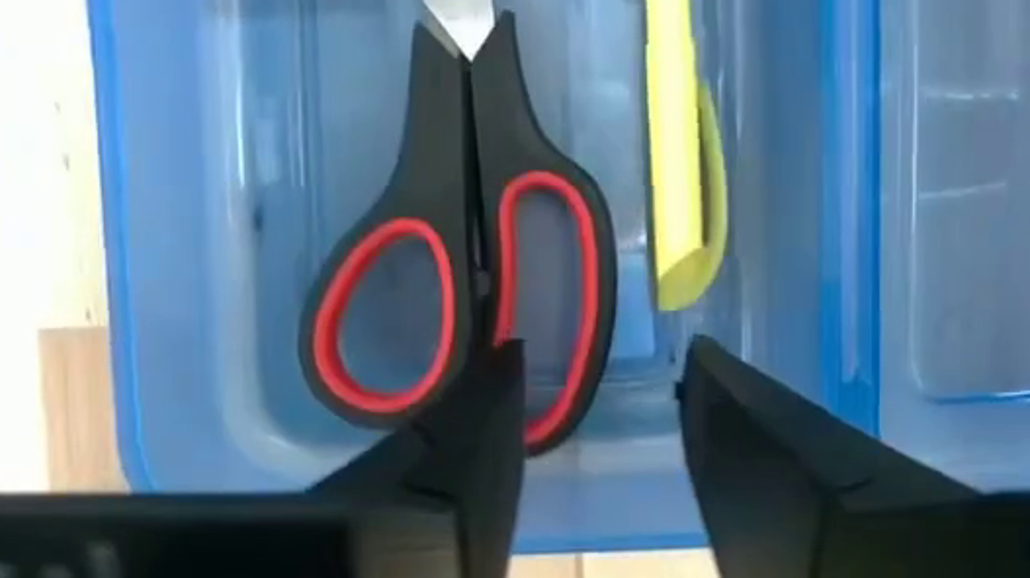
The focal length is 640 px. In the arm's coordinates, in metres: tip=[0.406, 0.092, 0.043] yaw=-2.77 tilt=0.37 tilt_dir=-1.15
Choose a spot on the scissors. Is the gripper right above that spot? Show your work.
Scissors: at (464, 276)
Going straight down, the gripper lands at: (592, 341)
Gap right in the image ≈ -0.028 m
Gap up in the image ≈ 0.015 m
Image right, in the arm's axes = (cos(yaw), sin(yaw)) = (cos(-2.77), sin(-2.77)) = (-0.932, -0.363)
Image up, in the arm's axes = (-sin(yaw), cos(yaw)) = (0.363, -0.932)
Move = gap right × image right + gap up × image up = -0.028 × (-0.932, -0.363) + 0.015 × (0.363, -0.932) = (0.032, -0.004) m
New position = tip + move = (0.406, 0.092) + (0.032, -0.004) = (0.438, 0.088) m
Distance to move = √(0.032² + (-0.004)²) = 0.032 m
Lined up (within 0.02 m)? 0.032 ≥ 0.02, so no
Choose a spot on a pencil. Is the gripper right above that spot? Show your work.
Pencil: at (679, 120)
Going straight down, the gripper lands at: (592, 341)
Gap right in the image ≈ 0.019 m
Gap up in the image ≈ 0.051 m
Image right, in the arm's axes = (cos(yaw), sin(yaw)) = (cos(-2.77), sin(-2.77)) = (-0.932, -0.363)
Image up, in the arm's axes = (-sin(yaw), cos(yaw)) = (0.363, -0.932)
Move = gap right × image right + gap up × image up = 0.019 × (-0.932, -0.363) + 0.051 × (0.363, -0.932) = (0.001, -0.054) m
New position = tip + move = (0.406, 0.092) + (0.001, -0.054) = (0.407, 0.038) m
Distance to move = √(0.001² + (-0.054)²) = 0.054 m
Lined up (within 0.02 m)? 0.054 ≥ 0.02, so no
